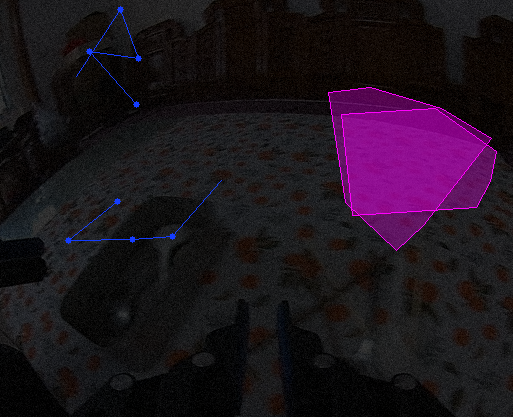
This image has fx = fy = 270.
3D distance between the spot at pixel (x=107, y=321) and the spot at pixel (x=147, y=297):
0.06 m
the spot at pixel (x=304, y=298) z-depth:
0.25 m
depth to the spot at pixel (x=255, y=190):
0.42 m
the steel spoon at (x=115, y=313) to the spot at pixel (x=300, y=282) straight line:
0.22 m
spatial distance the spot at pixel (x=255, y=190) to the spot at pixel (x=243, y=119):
0.40 m
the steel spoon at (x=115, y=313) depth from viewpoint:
0.26 m
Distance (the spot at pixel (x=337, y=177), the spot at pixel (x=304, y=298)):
0.24 m
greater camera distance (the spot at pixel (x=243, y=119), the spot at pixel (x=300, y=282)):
The spot at pixel (x=243, y=119)
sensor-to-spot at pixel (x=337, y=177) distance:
0.43 m
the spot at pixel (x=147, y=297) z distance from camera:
0.28 m
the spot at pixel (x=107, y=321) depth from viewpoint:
0.25 m
